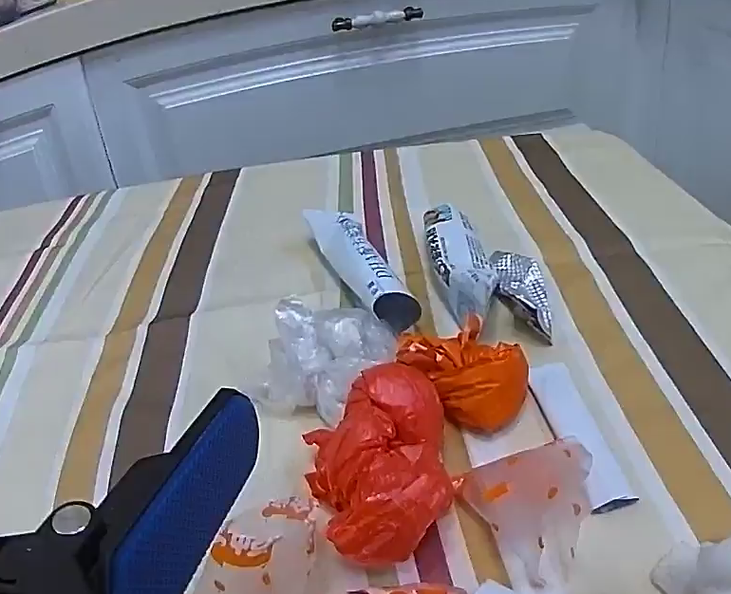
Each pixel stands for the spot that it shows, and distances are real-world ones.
Operator: How far is point (664, 73) from point (379, 287)?
Robot: ~68.6 cm
Operator: Need the closer of point (664, 73) and the striped table located at (24, 302) to the camera.
Robot: The striped table located at (24, 302)
Operator: What depth would a depth sensor at the camera report for point (577, 397)?
Robot: ~26.0 cm
Operator: What's the distance from my viewpoint to point (90, 411)?
Robot: ~30.7 cm
